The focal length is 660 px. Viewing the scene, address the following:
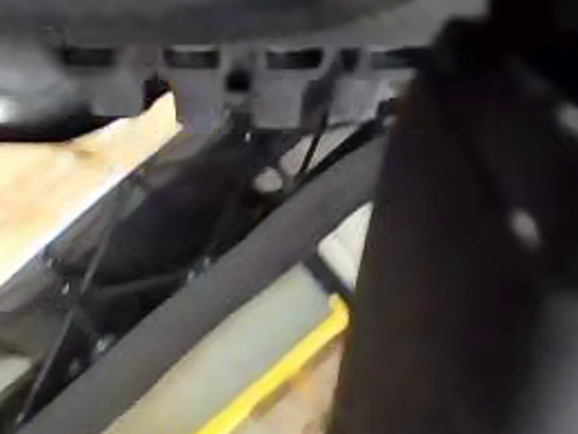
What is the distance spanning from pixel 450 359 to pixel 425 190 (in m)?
0.014

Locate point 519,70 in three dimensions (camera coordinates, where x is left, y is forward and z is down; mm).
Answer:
(-16, 48, -10)

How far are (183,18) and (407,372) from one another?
3.7cm

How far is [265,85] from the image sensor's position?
9.3 cm

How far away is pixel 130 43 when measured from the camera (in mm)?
69

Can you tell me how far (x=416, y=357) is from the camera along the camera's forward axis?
0.059 meters

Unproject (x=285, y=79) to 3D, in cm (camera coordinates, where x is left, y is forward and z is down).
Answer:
(0.1, 9.2, -1.9)

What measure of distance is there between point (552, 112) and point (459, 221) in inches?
0.45

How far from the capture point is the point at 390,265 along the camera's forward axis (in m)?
0.061

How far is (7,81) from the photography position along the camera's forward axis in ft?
1.299

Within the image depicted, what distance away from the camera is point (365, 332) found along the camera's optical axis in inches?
2.60

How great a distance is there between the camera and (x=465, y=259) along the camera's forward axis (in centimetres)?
5.3

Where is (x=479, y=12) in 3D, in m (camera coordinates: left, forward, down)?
(-0.015, 0.055, -0.017)

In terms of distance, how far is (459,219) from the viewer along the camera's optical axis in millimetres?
53

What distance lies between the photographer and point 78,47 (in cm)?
7.8
